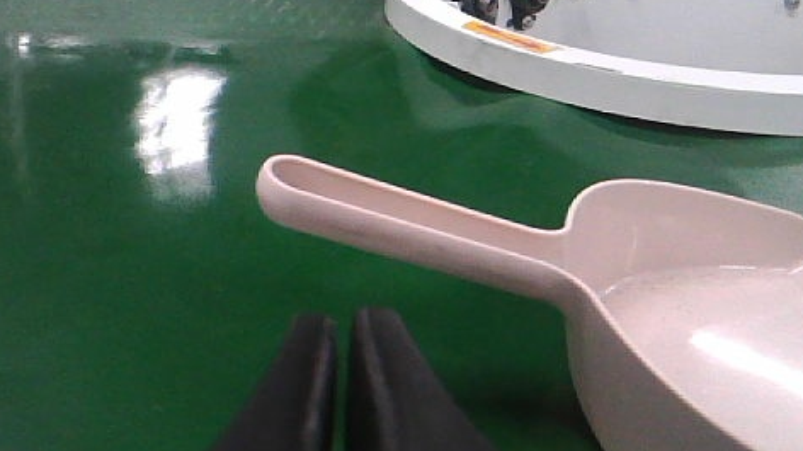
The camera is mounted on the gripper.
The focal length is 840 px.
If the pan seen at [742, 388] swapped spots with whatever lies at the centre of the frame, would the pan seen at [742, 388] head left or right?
left

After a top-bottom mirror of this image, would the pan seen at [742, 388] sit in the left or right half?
right

